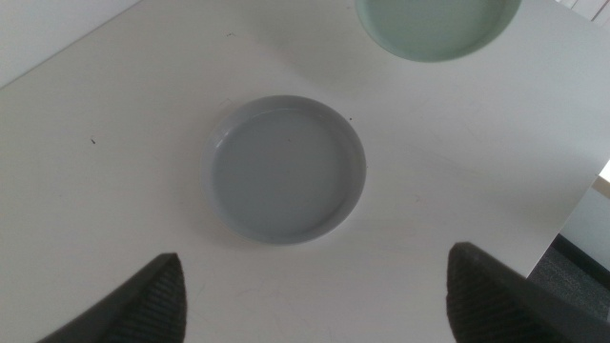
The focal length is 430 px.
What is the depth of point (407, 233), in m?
0.481
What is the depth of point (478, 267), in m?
0.101
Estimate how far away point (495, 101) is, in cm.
57.4
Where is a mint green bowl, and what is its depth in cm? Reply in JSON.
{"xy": [429, 30], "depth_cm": 48.4}
